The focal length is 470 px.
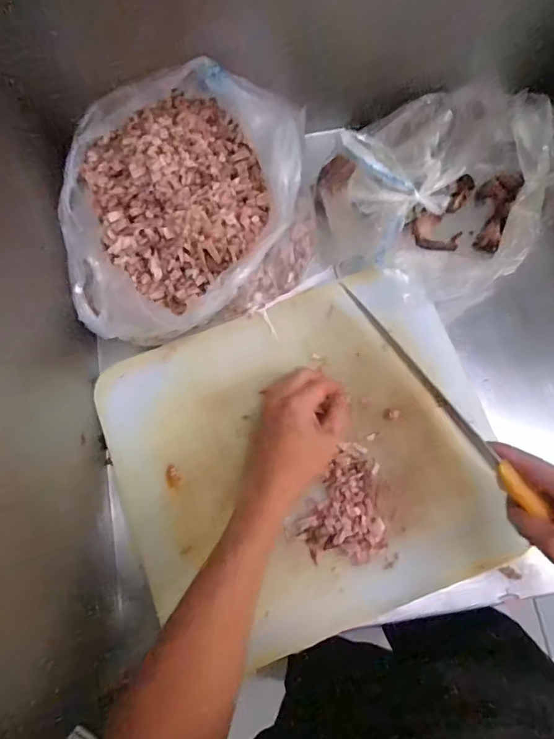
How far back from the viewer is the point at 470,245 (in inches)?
22.82

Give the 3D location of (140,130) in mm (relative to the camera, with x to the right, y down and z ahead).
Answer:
(-148, -260, 515)

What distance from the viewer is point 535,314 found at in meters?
0.53

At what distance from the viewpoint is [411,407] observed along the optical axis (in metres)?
0.51

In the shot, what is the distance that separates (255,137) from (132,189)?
0.14 meters

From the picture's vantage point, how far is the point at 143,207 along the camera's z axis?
1.622 feet

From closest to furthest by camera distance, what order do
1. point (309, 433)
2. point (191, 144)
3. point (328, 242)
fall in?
point (309, 433), point (191, 144), point (328, 242)

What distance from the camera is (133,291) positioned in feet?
1.52

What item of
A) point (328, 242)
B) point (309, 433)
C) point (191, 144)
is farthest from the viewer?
point (328, 242)

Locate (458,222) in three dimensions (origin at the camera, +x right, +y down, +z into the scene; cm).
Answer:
(22.7, -18.3, 59.2)

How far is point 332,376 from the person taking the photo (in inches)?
20.93

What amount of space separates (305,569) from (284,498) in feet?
0.34

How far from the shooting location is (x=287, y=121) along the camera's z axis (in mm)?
464

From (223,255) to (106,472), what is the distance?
274 millimetres

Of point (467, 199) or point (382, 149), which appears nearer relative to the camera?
point (382, 149)

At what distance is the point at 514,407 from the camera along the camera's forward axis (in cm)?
54.5

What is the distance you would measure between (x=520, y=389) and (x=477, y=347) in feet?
0.23

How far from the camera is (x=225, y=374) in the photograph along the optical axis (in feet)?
1.75

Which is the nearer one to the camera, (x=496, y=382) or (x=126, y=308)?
(x=126, y=308)

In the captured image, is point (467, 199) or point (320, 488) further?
point (467, 199)

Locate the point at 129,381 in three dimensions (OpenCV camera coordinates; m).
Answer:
(-0.164, 0.013, 0.527)

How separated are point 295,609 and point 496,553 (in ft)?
0.69

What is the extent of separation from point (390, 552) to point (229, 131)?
1.580 feet
